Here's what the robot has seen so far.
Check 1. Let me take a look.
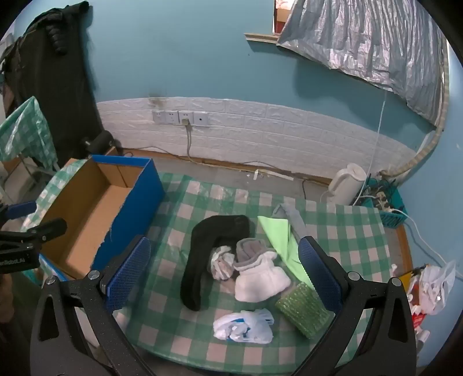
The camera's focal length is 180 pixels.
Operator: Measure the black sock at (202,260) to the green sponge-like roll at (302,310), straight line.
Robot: roughly 8.3 inches
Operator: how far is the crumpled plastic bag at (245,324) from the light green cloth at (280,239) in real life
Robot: roughly 7.6 inches
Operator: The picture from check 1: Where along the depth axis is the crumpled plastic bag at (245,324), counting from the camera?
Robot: roughly 8.6 inches
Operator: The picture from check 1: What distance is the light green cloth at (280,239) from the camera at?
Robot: roughly 14.0 inches
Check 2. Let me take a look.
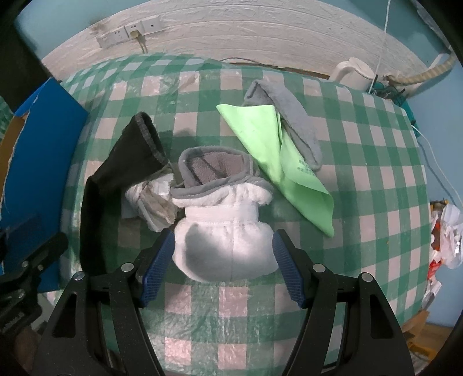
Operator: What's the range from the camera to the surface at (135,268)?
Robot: roughly 2.8 inches
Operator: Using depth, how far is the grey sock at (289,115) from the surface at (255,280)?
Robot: roughly 7.2 inches
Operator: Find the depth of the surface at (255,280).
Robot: roughly 6.7 inches
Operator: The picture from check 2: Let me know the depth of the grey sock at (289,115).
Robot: roughly 7.0 inches
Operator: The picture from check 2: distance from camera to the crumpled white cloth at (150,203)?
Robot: roughly 5.8 inches
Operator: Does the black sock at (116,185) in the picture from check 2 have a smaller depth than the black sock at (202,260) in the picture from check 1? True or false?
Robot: true
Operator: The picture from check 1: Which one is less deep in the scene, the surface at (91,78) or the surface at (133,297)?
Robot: the surface at (133,297)
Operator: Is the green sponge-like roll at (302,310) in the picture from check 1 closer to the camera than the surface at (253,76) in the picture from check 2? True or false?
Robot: false
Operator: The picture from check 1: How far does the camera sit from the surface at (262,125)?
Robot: roughly 32.7 inches
